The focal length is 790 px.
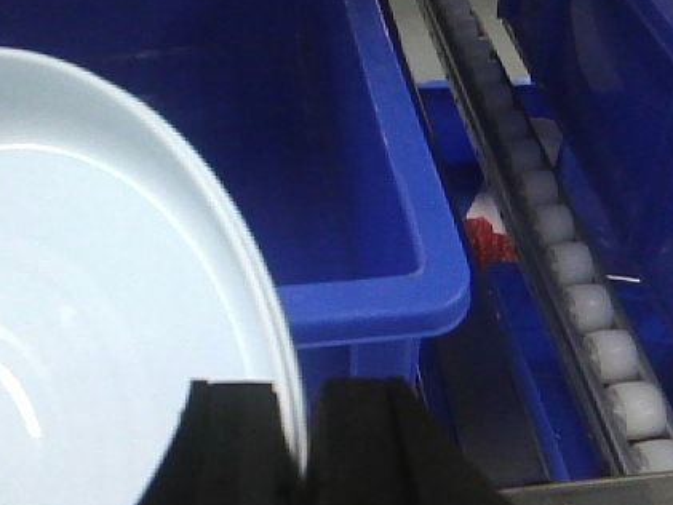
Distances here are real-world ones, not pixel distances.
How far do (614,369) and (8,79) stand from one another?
40.7 centimetres

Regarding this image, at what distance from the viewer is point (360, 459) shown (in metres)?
0.093

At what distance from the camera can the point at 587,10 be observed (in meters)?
0.527

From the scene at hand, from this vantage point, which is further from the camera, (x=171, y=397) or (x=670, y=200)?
(x=670, y=200)

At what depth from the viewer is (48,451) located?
0.478 feet

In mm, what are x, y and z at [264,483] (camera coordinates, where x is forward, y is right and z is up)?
(88, -8, -25)

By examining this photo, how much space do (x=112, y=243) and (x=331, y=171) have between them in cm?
42.2

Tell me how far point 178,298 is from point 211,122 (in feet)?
1.660

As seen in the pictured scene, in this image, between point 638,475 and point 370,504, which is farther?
point 638,475

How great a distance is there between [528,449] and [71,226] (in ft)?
1.008

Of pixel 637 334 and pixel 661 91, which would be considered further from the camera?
pixel 637 334

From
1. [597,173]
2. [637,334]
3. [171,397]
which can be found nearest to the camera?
[171,397]

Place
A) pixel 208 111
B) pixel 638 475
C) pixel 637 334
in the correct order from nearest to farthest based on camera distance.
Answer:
pixel 638 475, pixel 637 334, pixel 208 111

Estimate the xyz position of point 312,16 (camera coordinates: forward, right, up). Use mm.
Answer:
(634, -19, 192)

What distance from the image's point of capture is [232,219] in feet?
0.397

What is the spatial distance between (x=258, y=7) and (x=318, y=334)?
483mm

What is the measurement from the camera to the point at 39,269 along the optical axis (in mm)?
152

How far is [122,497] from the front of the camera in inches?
5.61

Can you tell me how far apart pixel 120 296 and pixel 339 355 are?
0.160 meters

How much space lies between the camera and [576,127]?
57.7 cm

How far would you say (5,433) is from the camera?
148mm

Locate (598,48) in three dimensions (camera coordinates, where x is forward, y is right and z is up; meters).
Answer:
(0.517, 0.168, 0.132)

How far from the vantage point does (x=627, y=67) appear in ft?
1.562
